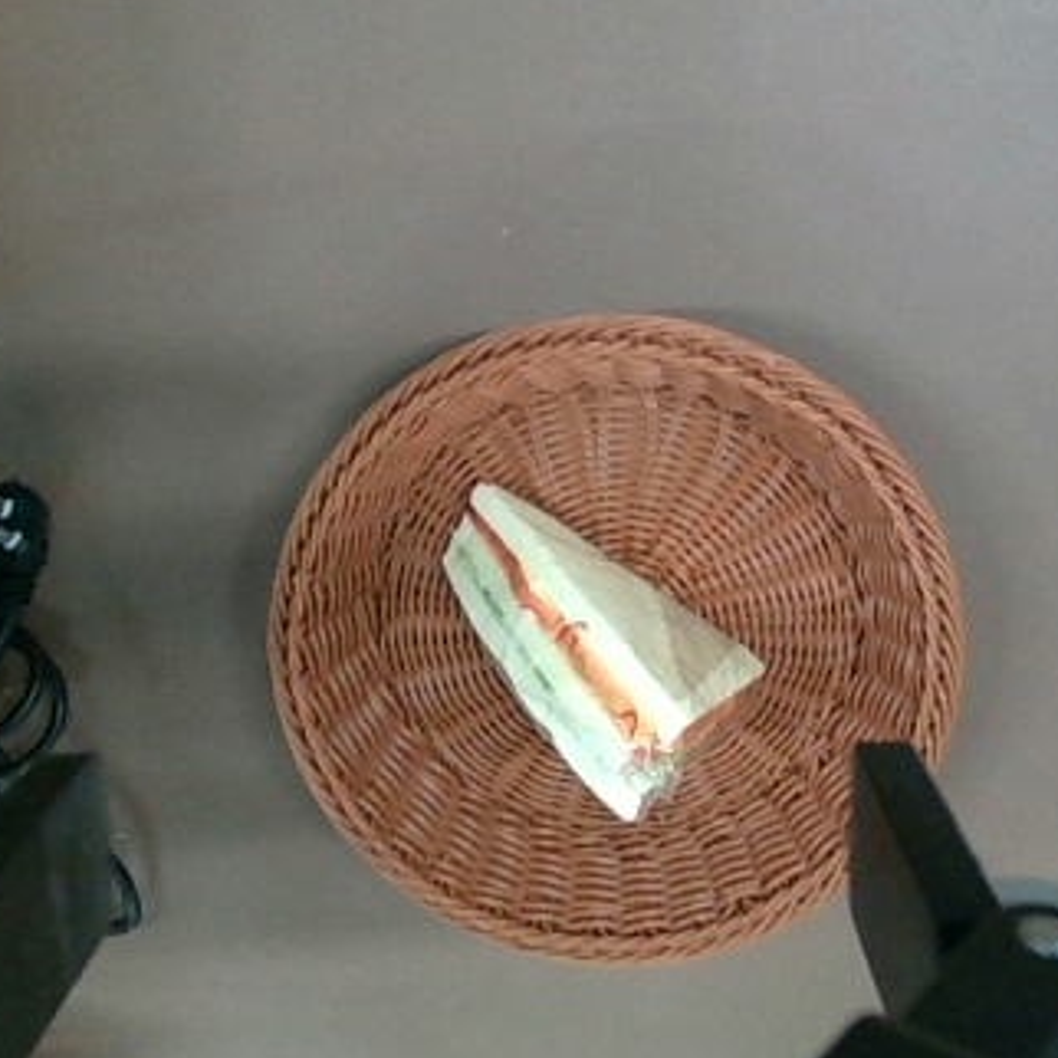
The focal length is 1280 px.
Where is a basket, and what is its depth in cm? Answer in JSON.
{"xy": [711, 461], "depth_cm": 56.0}
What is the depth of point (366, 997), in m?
0.633
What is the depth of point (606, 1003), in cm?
63.1
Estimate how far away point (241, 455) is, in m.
0.580
